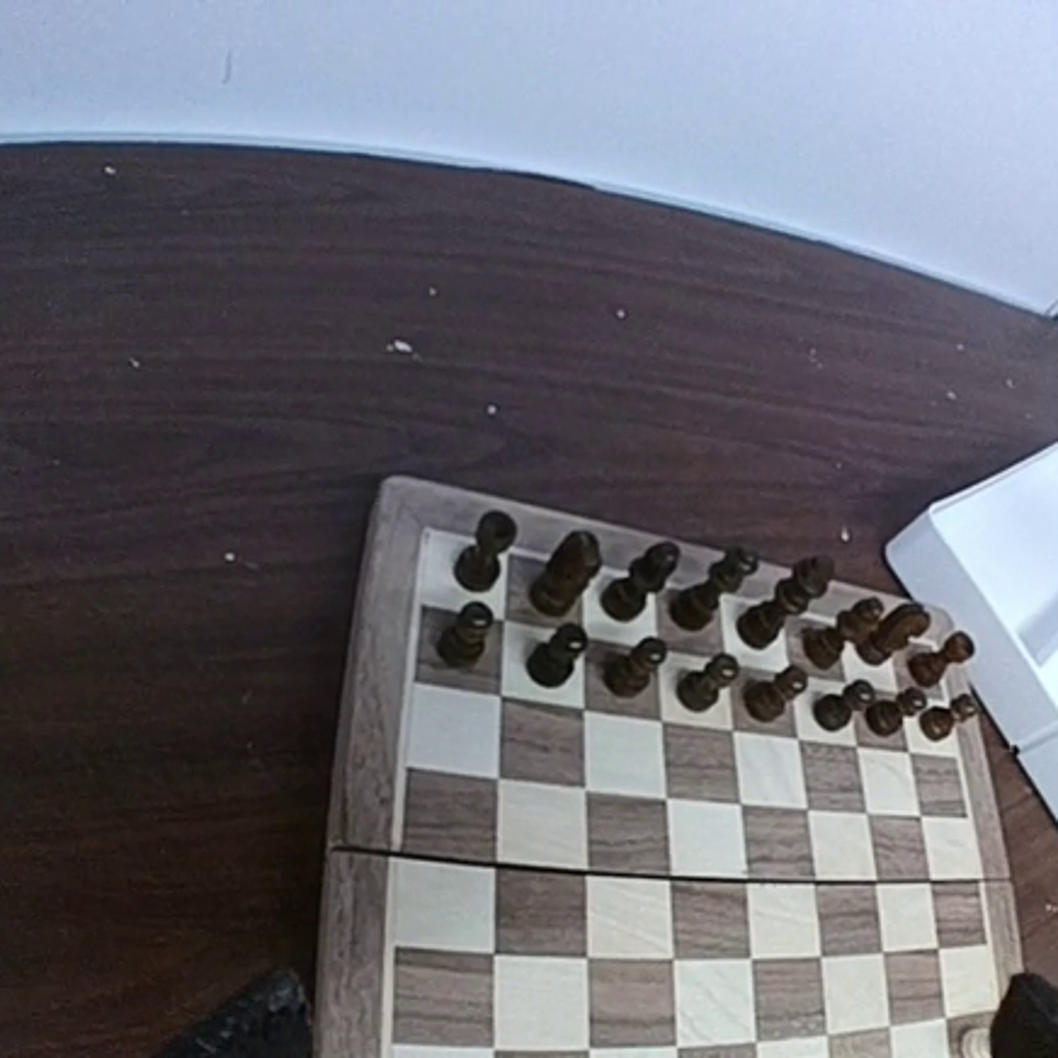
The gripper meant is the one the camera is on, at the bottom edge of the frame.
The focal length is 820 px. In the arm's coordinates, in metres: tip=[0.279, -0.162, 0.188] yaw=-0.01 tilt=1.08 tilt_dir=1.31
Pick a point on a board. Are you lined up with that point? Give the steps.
Board: pixel (641, 928)
Where the gripper would land if lowered vertically: (432, 1055)
Offset right in the picture ~ 0.066 m
Offset up in the picture ~ 0.048 m
Picture right, in the arm's axes = (cos(yaw), sin(yaw)) = (cos(-0.01), sin(-0.01)) = (1.000, -0.010)
Picture up, in the arm's axes = (-sin(yaw), cos(yaw)) = (0.010, 1.000)
Move = offset right * picture right + offset up * picture up = 0.066 * (1.000, -0.010) + 0.048 * (0.010, 1.000) = (0.066, 0.047) m
New position = tip + move = (0.279, -0.162) + (0.066, 0.047) = (0.345, -0.115) m
Distance to move = sqrt(0.066**2 + 0.047**2) = 0.081 m
Lined up (within 0.02 m)? 0.081 >= 0.02, so no
